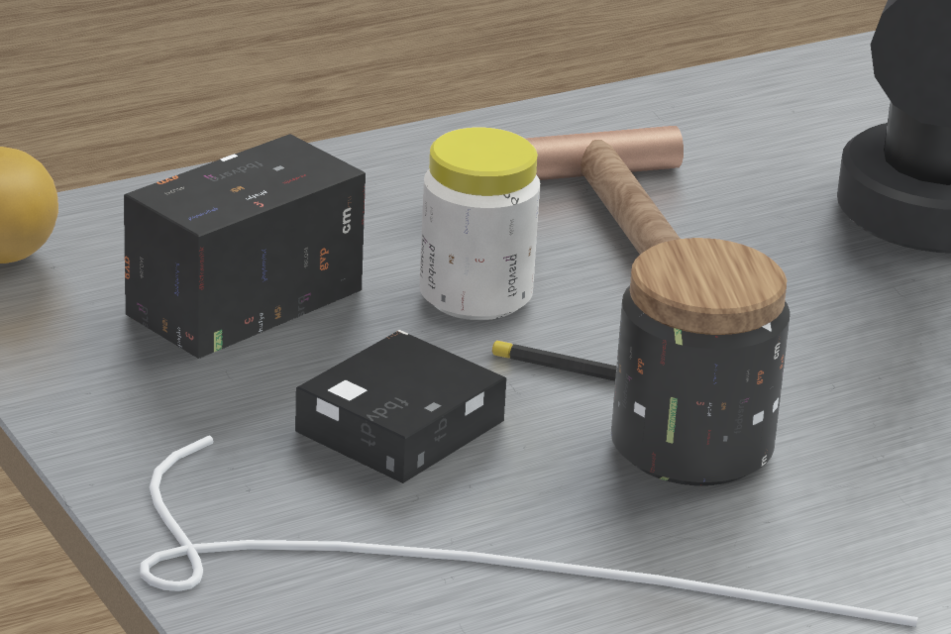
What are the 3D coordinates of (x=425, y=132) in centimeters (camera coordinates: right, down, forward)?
(-3.2, -11.8, 180.2)

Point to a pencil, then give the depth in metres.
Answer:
(554, 360), 1.546 metres

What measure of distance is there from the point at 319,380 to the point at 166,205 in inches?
5.51

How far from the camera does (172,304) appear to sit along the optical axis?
5.054ft

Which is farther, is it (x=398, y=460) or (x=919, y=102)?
(x=919, y=102)

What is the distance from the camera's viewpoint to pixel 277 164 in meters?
1.580

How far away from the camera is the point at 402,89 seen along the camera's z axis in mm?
3557

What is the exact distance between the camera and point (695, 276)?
1.429 meters

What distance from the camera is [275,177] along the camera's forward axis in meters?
1.566

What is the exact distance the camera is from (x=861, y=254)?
5.529 ft

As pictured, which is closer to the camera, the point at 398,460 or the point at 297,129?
the point at 398,460

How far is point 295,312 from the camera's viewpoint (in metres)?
1.582

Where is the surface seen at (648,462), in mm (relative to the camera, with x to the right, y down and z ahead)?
(89, 74, 1449)

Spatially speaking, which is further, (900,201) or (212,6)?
(212,6)

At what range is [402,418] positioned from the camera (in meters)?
1.443

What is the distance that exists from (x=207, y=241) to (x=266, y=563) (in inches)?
8.40

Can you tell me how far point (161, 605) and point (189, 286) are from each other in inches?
9.44

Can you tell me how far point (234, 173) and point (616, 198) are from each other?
0.249 meters
